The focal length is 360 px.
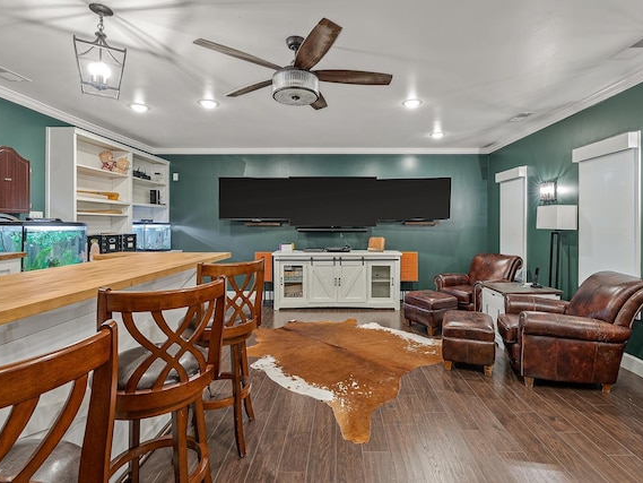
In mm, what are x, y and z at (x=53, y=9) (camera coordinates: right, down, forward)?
(-1633, -1415, 2211)

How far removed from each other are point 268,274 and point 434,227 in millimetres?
2924

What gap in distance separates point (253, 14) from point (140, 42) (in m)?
0.94

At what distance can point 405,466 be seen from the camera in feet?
6.25

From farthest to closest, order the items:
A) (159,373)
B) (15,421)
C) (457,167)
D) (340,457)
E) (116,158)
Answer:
(457,167) > (116,158) > (340,457) > (159,373) > (15,421)

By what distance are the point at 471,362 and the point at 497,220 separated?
10.8 ft

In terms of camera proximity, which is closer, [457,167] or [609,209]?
[609,209]

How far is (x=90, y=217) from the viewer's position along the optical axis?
4852 mm

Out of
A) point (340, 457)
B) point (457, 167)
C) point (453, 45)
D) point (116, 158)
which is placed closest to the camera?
point (340, 457)

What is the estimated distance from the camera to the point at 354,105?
3889 millimetres

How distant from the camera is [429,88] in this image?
11.2 feet

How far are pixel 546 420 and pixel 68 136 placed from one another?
5.32m

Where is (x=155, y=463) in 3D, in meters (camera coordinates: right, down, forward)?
(-0.90, 1.20, 1.95)

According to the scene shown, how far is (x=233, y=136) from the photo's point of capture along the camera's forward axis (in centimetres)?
528

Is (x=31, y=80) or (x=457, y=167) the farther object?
(x=457, y=167)

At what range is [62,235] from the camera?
3756 mm

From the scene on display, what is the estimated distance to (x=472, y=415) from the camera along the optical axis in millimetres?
2410

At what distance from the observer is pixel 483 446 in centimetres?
207

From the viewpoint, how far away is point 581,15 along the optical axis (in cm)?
222

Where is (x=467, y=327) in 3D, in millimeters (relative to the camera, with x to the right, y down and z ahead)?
(1291, 759, 3124)

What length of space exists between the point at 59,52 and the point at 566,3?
3541mm

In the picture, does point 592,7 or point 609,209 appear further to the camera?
point 609,209

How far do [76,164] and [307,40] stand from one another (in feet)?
11.6
